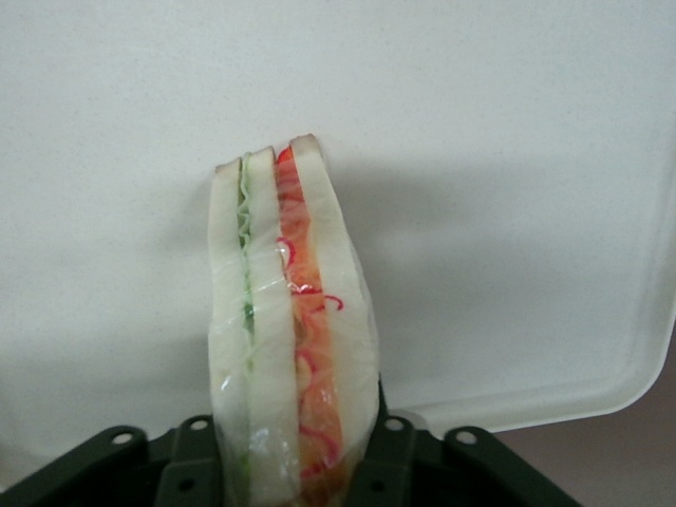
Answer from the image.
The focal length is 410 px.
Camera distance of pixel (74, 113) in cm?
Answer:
16.4 cm
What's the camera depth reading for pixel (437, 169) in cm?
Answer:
19.3 cm
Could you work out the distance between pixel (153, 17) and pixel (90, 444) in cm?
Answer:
15.1 cm
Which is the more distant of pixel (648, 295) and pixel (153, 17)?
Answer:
pixel (648, 295)
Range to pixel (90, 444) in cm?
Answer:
10.6 cm
